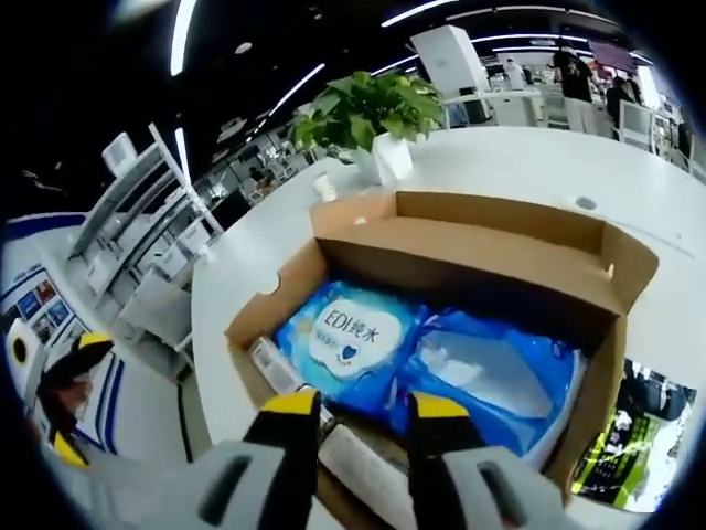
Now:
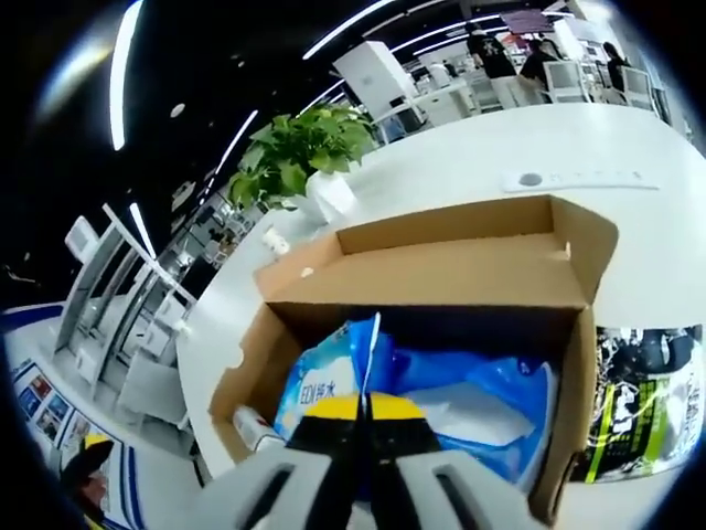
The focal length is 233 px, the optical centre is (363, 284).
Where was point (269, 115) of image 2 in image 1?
[335, 71]
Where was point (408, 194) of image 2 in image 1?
[467, 179]
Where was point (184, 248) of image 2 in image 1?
[220, 181]
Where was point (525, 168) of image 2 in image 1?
[582, 192]
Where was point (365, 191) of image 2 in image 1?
[424, 165]
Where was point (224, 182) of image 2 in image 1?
[276, 125]
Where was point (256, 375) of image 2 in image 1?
[284, 307]
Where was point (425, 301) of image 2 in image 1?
[488, 267]
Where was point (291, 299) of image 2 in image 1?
[345, 240]
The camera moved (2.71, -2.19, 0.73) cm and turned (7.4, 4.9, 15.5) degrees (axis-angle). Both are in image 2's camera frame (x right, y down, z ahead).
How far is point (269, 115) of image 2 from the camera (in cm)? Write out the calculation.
In image 1: (335, 71)
Lens distortion: too large to triangulate
Estimated depth ≈ 430.9 cm
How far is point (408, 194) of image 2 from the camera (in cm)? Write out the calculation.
In image 1: (467, 179)
Lens distortion: too large to triangulate
Estimated depth ≈ 43.8 cm
